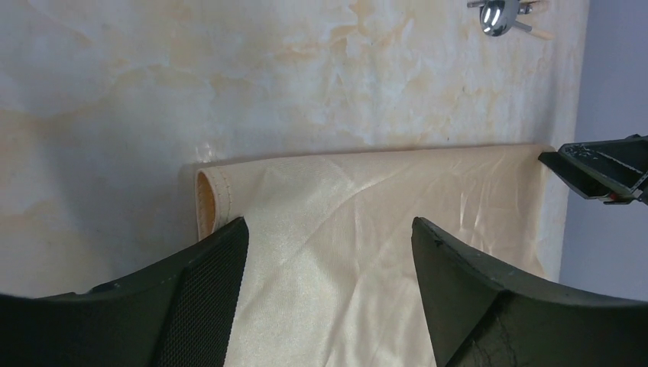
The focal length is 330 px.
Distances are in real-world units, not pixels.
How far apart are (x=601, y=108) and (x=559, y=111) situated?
7.37 inches

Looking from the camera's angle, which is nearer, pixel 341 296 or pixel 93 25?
pixel 93 25

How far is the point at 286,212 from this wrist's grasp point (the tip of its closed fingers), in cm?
3.0

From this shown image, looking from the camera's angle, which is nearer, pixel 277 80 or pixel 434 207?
pixel 277 80

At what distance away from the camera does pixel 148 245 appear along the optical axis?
128 mm

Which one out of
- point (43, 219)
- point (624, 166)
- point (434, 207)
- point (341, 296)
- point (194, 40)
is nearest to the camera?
point (43, 219)

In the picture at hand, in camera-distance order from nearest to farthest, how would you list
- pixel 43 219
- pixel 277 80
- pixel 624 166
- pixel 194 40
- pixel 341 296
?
pixel 43 219 < pixel 194 40 < pixel 277 80 < pixel 341 296 < pixel 624 166

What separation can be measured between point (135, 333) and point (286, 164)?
0.356ft

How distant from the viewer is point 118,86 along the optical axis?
11.4cm

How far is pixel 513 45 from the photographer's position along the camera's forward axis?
1.135 feet

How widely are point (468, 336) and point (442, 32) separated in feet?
0.75

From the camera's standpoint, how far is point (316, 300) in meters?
0.19

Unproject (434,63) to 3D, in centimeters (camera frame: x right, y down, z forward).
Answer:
(7.9, -9.0, 24.7)

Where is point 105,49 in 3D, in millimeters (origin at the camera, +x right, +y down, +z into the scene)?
(-75, -45, 110)

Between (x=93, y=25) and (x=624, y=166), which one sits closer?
(x=93, y=25)

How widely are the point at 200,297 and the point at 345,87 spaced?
0.14 m

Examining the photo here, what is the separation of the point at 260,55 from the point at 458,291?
0.12 metres

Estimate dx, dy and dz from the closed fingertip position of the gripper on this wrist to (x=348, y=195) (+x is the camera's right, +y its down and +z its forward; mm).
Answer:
(11, -12, 49)

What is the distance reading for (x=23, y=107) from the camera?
3.87 inches

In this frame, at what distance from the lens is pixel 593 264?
666mm

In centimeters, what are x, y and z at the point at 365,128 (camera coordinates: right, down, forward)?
(2.2, -3.4, 20.4)

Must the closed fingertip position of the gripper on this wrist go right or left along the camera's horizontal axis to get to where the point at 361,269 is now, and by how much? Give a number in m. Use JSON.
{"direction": "right", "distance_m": 0.021}

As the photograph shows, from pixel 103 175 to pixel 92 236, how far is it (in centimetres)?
2.2

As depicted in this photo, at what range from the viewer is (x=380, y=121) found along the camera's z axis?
0.701ft

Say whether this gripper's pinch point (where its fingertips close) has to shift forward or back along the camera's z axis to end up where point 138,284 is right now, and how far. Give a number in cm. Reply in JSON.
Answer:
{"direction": "back", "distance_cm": 7.3}

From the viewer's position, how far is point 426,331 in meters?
0.29

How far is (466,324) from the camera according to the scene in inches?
3.48
